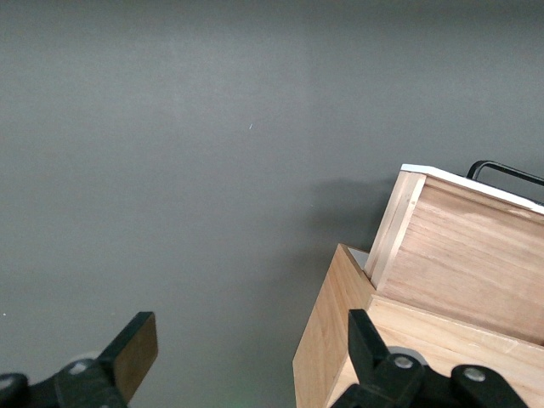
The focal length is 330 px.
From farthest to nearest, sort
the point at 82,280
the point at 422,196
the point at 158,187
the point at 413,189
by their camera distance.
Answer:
the point at 82,280 → the point at 158,187 → the point at 422,196 → the point at 413,189

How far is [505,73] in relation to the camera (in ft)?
1.74

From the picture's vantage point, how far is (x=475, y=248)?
0.46 metres

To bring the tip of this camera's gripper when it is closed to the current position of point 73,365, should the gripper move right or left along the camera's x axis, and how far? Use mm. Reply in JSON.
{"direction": "left", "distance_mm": 55}

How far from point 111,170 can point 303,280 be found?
39.0 centimetres

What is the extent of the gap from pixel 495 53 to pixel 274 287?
539 mm

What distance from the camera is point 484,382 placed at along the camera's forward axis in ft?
0.30

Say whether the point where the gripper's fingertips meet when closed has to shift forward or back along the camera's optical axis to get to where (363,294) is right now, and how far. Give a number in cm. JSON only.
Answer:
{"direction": "forward", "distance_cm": 25.2}

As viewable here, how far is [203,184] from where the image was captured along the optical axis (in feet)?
1.87

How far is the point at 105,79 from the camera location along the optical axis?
0.53 m

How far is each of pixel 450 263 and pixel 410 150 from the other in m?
0.20

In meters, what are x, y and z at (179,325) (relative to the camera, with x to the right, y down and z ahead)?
(-0.182, 0.227, 0.629)

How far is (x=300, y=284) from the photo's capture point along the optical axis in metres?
0.61

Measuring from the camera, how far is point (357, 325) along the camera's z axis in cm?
13.4

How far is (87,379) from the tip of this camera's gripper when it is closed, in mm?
81

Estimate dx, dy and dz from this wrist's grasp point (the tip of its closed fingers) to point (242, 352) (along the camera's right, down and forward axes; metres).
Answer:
(-0.052, 0.221, 0.478)

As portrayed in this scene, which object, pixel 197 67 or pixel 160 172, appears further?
pixel 160 172

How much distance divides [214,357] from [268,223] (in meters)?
0.29

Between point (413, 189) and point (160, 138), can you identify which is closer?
point (413, 189)

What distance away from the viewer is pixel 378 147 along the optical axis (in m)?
0.56

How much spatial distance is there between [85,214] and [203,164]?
0.23 metres

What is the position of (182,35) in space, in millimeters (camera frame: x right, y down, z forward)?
(-146, -273, 518)

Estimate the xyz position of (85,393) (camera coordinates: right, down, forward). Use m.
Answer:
(-0.052, 0.051, 0.090)

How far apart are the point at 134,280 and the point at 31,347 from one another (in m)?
0.26

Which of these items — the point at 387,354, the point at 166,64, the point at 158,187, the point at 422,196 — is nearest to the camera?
the point at 387,354

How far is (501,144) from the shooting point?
1.822 feet
